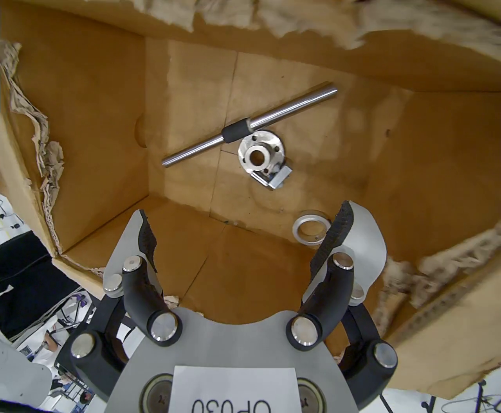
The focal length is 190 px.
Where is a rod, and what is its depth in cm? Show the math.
Pixel: (242, 128)
Edges: (162, 165), (334, 86)
Apparent size = √((334 - 162)² + (165 - 86)²) = 189 px
Actual size ≈ 23.6 cm
Depth = focal length · actual size / apparent size = 190 · 23.6 / 189 = 23.7 cm
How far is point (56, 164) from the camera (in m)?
0.17
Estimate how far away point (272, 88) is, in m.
0.20
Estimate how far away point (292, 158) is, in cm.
23.0
